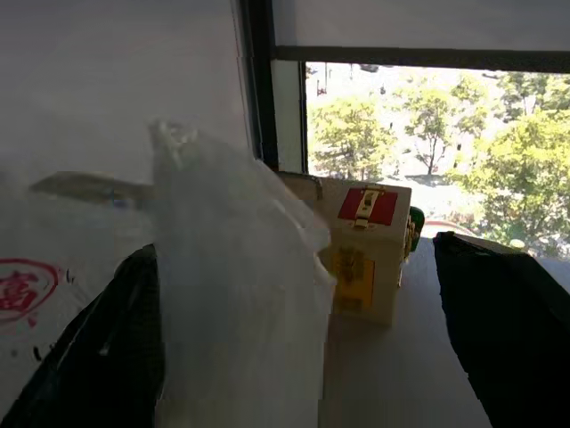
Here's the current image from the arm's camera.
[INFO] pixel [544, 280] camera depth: 2.7 in
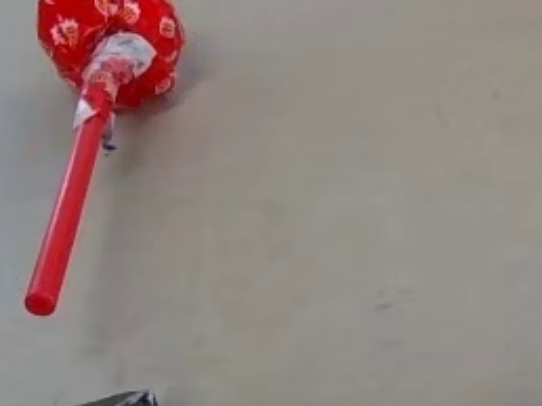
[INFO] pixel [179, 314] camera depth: 4.9 in
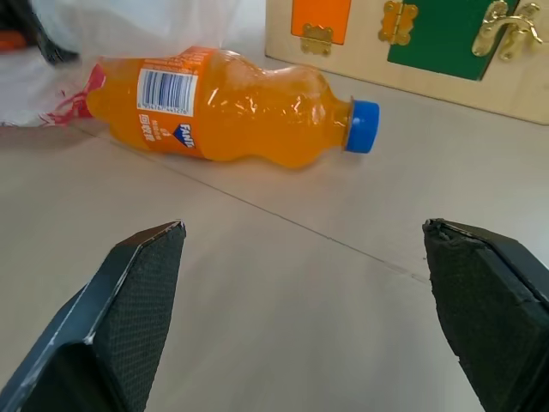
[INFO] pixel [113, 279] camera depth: 2.5 in
